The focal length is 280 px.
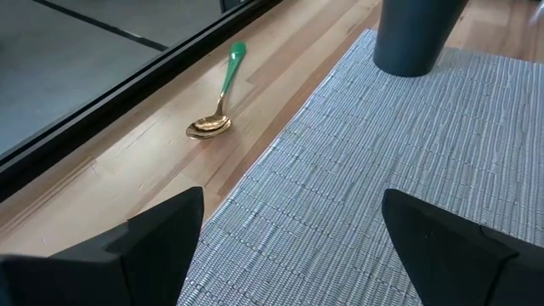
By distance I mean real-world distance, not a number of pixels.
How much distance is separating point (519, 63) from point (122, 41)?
2254mm

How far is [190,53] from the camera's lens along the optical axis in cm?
30.3

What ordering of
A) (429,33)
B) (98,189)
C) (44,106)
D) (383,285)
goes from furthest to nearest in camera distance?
(44,106), (429,33), (98,189), (383,285)

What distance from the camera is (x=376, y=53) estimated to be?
27.6cm

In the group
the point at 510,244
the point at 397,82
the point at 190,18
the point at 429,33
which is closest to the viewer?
the point at 510,244

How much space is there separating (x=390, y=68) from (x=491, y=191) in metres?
0.142

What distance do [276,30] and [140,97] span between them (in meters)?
0.184

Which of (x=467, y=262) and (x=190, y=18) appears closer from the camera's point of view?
(x=467, y=262)

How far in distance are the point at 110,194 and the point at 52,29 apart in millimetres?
2708

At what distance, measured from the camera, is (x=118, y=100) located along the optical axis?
0.829ft

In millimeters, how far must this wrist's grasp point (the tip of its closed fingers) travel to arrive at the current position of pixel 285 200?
82

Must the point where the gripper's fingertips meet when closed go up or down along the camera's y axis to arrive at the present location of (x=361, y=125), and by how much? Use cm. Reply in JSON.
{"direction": "up", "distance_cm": 4.5}

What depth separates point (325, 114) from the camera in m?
0.242

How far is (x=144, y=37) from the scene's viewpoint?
1.956m

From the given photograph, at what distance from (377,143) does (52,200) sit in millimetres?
250

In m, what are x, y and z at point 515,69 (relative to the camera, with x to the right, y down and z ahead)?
(0.238, -0.085, 0.268)

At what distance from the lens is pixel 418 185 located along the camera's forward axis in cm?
19.1

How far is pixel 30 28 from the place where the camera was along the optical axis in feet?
7.071

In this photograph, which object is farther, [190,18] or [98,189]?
[190,18]

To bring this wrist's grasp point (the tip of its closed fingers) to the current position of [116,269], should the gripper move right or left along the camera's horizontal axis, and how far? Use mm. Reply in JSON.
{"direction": "left", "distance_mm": 42}

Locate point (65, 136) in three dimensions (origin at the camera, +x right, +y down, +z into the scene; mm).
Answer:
(-173, -16, 226)

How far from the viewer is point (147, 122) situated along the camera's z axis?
0.815ft

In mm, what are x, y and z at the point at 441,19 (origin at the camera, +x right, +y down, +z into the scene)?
(137, -111, 222)

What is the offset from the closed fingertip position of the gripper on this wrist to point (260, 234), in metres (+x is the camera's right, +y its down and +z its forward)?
(-0.019, 0.031, 0.066)

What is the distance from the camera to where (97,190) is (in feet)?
0.672

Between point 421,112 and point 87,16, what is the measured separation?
9.189 ft

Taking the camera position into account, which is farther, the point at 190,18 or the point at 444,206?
the point at 190,18
